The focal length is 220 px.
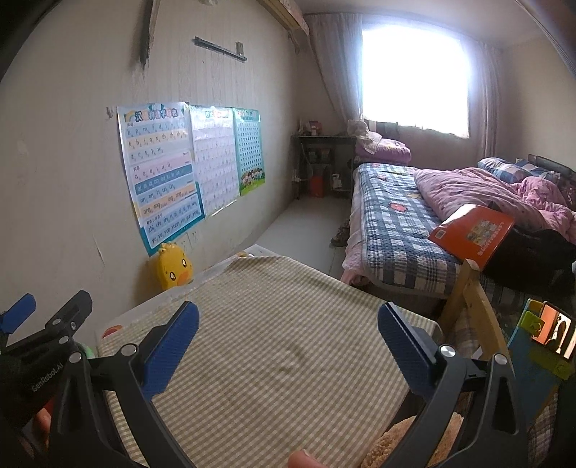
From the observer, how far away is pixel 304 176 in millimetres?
2495

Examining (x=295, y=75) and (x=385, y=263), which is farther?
(x=295, y=75)

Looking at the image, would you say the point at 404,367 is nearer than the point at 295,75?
Yes

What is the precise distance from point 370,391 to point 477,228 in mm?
521

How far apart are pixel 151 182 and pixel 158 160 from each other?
0.097 m

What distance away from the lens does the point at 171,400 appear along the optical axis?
0.809 feet

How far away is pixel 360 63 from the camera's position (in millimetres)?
1830

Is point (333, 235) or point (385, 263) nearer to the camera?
point (385, 263)

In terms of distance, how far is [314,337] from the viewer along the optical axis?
1.213ft

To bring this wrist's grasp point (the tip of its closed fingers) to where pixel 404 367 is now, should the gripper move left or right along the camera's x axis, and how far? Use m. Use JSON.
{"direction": "right", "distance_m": 0.047}

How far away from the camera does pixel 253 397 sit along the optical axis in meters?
0.266

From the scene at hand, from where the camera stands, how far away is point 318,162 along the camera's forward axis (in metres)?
2.469

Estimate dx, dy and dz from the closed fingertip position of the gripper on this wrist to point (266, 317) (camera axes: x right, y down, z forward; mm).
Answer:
(-44, 111, 290)

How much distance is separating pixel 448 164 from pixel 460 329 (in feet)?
8.854

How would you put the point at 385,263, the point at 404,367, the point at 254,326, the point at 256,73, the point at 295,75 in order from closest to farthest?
the point at 404,367 < the point at 254,326 < the point at 385,263 < the point at 256,73 < the point at 295,75

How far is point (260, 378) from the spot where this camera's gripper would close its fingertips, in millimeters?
248

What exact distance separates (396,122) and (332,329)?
2660 millimetres

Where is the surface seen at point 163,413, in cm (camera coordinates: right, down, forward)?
(-19.3, 26.3, 22.2)

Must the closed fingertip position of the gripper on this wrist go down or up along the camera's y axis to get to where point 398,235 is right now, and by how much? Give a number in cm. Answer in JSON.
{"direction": "up", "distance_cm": 5.6}

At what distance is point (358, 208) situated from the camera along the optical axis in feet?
3.029

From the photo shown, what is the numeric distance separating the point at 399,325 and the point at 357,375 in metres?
0.276

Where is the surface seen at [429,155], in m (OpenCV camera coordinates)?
(1.740, -1.072, 2.185)

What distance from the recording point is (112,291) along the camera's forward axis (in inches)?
22.69

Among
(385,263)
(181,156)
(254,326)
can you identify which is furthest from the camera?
(181,156)

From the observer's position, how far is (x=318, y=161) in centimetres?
246.9

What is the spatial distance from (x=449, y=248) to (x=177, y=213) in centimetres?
102.2

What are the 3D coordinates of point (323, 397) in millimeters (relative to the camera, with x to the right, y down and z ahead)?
(51, 227, 263)
